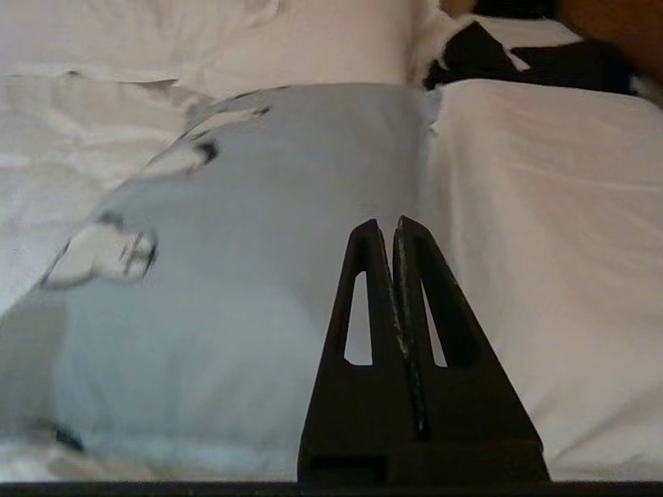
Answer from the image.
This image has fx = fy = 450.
Is it the case that the spot at [104, 294] lies farther from the camera than the spot at [182, 105]? Answer yes or no. Answer: No
Need depth of the penguin pillow at [240, 262] from the camera. I need it in centimeters. Answer: 29.3 cm
What's the range from the camera to the spot at [63, 141]? I need it in centimeters. Answer: 73.9 cm
the depth at the spot at [248, 357]? I need it in centimeters. Answer: 26.3 cm
Does the spot at [179, 379] sit beyond the 20 cm mark from the camera? Answer yes or no. Answer: Yes
Need depth of the spot at [85, 45] from the camera. I need it in centimeters. Answer: 95.5 cm
